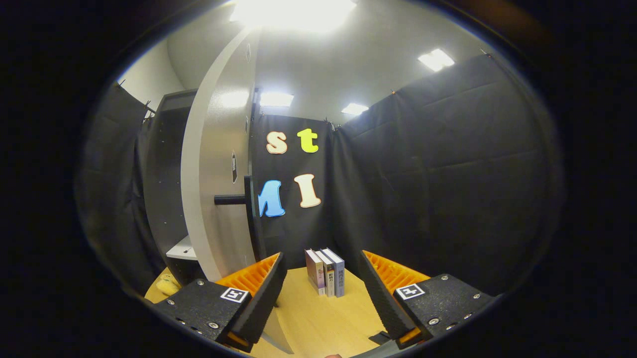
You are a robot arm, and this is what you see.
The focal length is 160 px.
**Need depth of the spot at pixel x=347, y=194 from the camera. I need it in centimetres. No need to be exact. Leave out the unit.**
123

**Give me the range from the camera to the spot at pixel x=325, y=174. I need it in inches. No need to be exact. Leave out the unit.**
53

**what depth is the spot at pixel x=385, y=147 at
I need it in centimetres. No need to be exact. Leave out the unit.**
95

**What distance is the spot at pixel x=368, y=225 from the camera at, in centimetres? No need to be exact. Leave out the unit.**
105

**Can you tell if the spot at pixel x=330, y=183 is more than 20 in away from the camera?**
yes

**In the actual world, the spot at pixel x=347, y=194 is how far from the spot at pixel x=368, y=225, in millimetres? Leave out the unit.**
319

